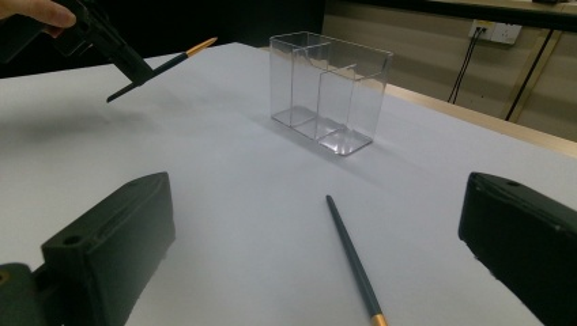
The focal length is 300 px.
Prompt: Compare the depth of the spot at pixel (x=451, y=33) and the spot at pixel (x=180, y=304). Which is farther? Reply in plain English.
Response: the spot at pixel (x=451, y=33)

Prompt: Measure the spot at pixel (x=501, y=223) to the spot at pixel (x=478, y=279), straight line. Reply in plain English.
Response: My estimate is 6.3 in.

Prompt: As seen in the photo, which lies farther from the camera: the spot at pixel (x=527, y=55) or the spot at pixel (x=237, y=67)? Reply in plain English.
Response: The more distant is the spot at pixel (x=527, y=55).

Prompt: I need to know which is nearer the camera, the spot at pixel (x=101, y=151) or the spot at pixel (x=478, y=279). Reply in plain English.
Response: the spot at pixel (x=478, y=279)

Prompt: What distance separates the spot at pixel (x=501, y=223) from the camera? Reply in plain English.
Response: Estimated at 2.8 in.

